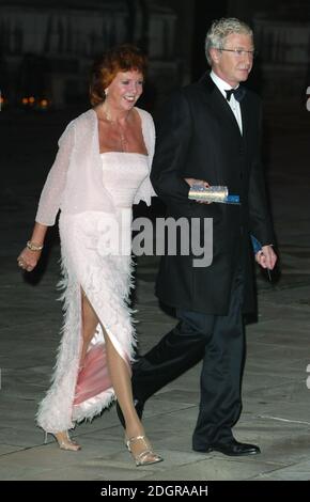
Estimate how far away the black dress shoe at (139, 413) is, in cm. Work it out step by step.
Edge pixels: (143, 402), (124, 428)
True size across the line of sight: about 15.8 cm
Size in pixels = sqrt((143 - 124)^2 + (428 - 402)^2) = 32 px
Focal length: about 1380 px
Depth = focal length * true size / size in pixels = 1380 * 15.8 / 32 = 681.4 cm
